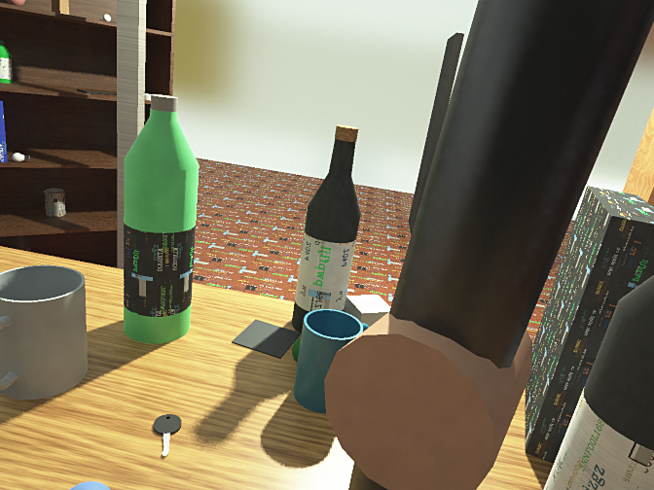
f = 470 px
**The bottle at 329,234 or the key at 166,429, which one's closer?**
the key

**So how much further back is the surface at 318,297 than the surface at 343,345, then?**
My estimate is 15.9 centimetres.

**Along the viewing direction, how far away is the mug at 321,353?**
Maybe 50.9 centimetres.

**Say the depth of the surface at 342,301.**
Estimated at 68.4 centimetres.

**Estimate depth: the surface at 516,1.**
Around 19.5 centimetres.

